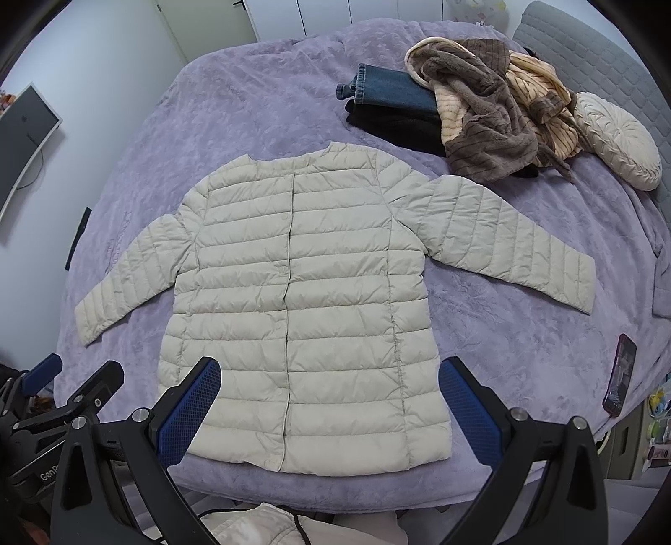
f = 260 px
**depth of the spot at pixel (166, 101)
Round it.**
Around 71 centimetres.

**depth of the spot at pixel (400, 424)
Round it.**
Around 27 centimetres.

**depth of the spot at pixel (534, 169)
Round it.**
Around 39 centimetres.

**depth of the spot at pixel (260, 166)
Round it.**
Around 46 centimetres.

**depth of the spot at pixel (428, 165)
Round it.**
Around 45 centimetres.

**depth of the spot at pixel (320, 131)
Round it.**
Around 51 centimetres.

